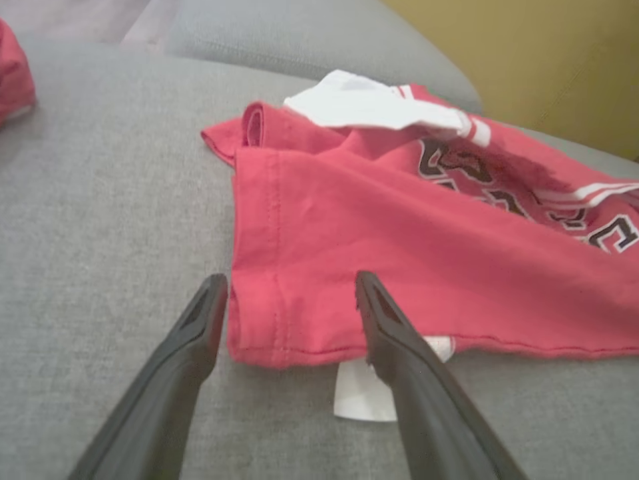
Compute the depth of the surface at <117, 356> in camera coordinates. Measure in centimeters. 10.1 cm
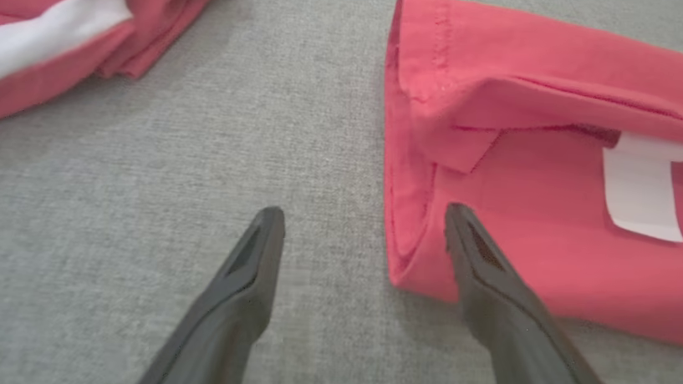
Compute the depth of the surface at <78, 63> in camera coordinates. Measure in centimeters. 14.0 cm
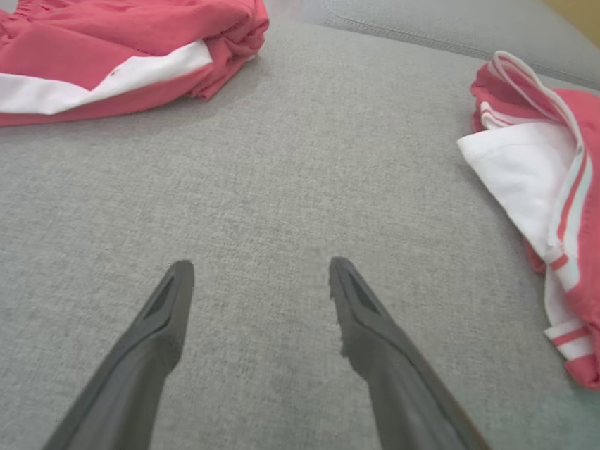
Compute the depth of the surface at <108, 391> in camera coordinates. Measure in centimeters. 5.9 cm
